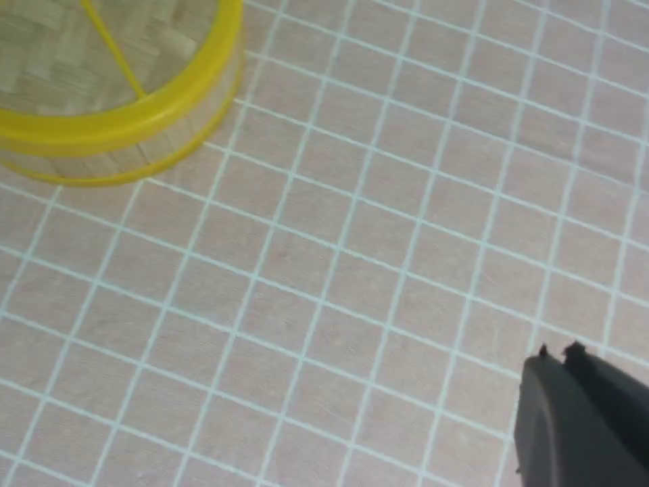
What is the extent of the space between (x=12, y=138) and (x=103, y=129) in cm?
5.2

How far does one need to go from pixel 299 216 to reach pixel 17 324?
0.20 m

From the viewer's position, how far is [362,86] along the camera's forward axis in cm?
46.4

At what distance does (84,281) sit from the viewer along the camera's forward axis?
16.25 inches

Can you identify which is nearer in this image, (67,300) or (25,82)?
(25,82)

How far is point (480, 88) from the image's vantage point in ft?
1.54

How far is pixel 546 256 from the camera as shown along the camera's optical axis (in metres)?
0.44

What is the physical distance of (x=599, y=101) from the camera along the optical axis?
47.3 centimetres

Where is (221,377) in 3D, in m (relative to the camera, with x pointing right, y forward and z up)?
(-0.068, 0.401, -0.088)

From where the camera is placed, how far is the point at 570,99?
0.47 metres

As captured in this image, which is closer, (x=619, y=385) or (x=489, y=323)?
(x=619, y=385)

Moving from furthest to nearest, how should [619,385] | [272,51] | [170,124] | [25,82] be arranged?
[272,51], [170,124], [25,82], [619,385]

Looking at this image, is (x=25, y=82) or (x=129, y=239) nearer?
(x=25, y=82)

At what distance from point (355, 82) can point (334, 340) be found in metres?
0.20

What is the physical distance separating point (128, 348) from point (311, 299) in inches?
4.95

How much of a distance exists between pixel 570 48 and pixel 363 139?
7.19 inches

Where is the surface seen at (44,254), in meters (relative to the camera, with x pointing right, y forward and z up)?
(-0.189, 0.416, -0.008)

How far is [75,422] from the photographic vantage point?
389 mm

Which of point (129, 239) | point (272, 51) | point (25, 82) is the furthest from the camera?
point (272, 51)

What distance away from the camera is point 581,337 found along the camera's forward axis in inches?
16.60

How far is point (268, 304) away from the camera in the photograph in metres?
0.42

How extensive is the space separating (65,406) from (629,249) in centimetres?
39.9

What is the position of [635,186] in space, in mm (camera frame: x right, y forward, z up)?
(229, 455, 42)
